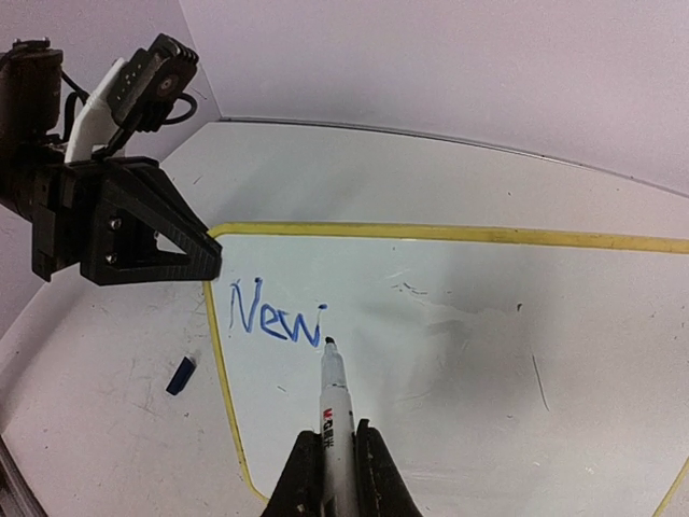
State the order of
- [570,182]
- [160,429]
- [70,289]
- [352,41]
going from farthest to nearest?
[352,41], [70,289], [570,182], [160,429]

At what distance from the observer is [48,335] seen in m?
0.430

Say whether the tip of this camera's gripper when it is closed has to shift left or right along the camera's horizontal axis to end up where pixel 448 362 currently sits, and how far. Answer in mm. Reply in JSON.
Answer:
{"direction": "right", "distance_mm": 50}

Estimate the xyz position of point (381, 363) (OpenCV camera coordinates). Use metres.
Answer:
(0.022, 0.049, 0.175)

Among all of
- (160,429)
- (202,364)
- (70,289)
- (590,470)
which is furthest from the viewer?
(70,289)

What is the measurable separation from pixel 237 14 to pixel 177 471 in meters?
0.733

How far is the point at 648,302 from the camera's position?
0.410ft

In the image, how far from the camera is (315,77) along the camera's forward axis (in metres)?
0.629

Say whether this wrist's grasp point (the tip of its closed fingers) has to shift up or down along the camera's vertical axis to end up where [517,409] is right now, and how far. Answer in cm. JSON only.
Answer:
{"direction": "down", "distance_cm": 2.1}

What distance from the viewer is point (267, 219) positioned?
1.635 ft

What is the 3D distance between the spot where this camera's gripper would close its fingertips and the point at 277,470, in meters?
0.164

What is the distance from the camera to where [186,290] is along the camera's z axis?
0.435m

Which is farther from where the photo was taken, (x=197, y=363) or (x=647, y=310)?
(x=197, y=363)

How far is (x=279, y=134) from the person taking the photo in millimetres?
665

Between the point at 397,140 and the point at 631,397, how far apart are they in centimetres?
51.1

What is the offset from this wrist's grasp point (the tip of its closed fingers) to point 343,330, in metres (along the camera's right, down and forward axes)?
(0.001, -0.019, 0.083)

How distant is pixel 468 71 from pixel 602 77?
201 millimetres

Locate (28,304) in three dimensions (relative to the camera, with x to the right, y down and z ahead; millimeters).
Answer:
(-532, 72, 488)

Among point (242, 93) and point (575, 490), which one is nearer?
point (575, 490)

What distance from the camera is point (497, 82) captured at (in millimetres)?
474

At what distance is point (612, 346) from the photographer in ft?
0.445

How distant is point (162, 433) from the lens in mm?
312

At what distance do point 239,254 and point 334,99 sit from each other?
555 mm

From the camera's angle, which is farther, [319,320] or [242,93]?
[242,93]

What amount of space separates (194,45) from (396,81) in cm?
47.4

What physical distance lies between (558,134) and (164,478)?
0.669m

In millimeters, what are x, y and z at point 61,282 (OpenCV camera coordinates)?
(-458, 34, 504)
